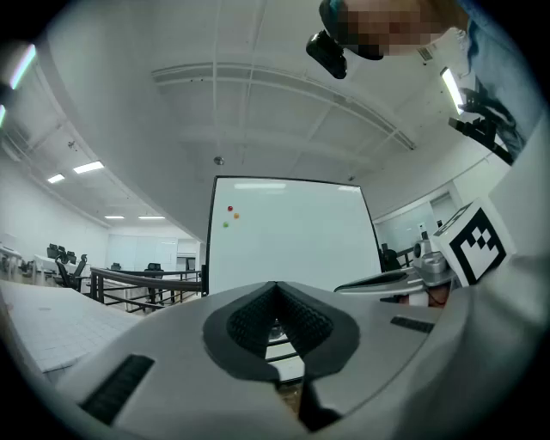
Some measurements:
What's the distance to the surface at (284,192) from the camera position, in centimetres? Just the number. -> 84.6
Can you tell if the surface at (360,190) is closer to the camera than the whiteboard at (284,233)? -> no
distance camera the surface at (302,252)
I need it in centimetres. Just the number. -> 73.5
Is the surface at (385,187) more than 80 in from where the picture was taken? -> yes
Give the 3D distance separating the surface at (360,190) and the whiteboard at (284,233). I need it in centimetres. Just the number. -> 82.5
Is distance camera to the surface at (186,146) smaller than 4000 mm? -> yes
